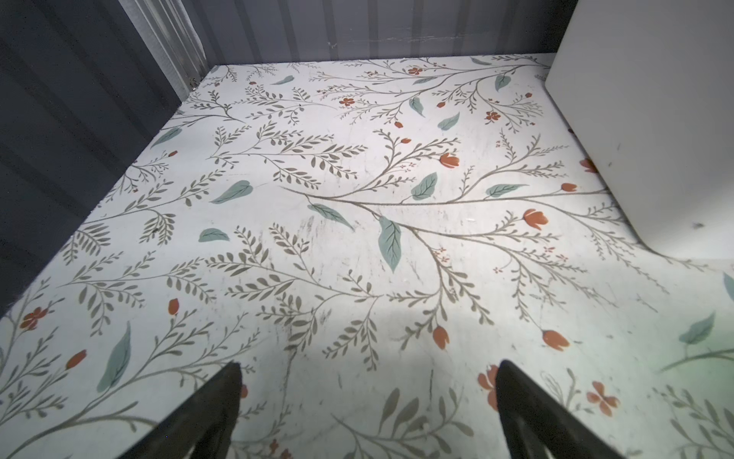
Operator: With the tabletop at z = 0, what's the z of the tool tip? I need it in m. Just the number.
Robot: 0.036
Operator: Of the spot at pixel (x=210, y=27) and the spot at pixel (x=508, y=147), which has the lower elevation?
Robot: spot at pixel (x=508, y=147)
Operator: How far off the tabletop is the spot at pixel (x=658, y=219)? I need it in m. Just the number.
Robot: 0.018
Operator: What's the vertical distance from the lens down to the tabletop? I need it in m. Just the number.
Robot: 0.142
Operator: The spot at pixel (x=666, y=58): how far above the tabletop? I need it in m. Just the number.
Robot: 0.070
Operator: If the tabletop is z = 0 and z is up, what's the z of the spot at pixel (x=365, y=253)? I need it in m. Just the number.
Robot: 0.000
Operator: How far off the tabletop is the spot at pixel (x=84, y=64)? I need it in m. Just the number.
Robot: 0.040
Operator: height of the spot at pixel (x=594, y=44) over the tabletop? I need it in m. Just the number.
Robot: 0.053
